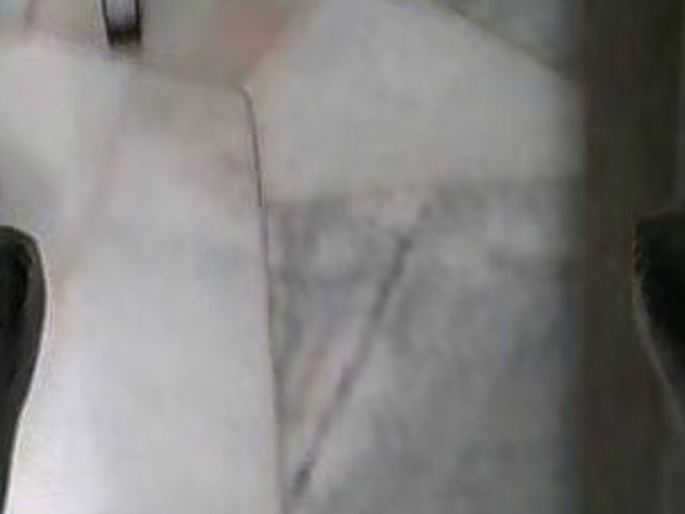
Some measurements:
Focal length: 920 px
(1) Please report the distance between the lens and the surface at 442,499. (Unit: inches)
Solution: ~28.2 in
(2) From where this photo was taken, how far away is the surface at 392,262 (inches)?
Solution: ~26.5 in
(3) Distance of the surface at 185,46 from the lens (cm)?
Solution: ~61.0 cm
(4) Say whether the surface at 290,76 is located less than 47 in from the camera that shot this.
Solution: yes
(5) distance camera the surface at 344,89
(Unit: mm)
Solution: ~641 mm
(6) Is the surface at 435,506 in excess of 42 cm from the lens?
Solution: yes
